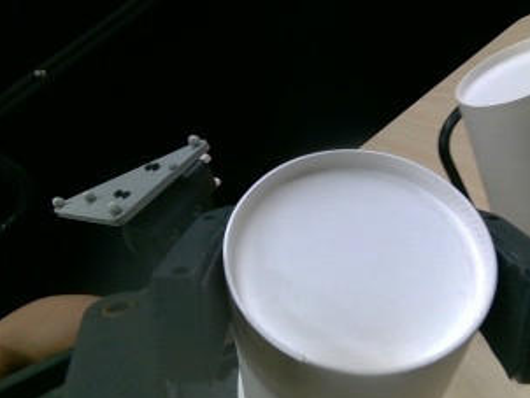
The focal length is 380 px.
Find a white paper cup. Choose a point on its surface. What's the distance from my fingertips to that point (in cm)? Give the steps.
Where the fingertips would meet: pixel (343, 232), depth: about 11.2 cm
White paper cup: pixel (362, 267), depth: about 8.0 cm
Ahead = object depth - fingertip depth = 8.0 - 11.2 = -3.2 cm
Right of the fingertips: about 0.1 cm
Down from the fingertips: about 0.6 cm
Straight-line distance = sqrt(ahead^2 + right^2 + down^2) = sqrt((-3.2)^2 + 0.1^2 + 0.6^2) = 3.3 cm
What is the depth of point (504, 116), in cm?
15.1
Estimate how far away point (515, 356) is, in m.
0.076
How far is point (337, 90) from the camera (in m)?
0.885
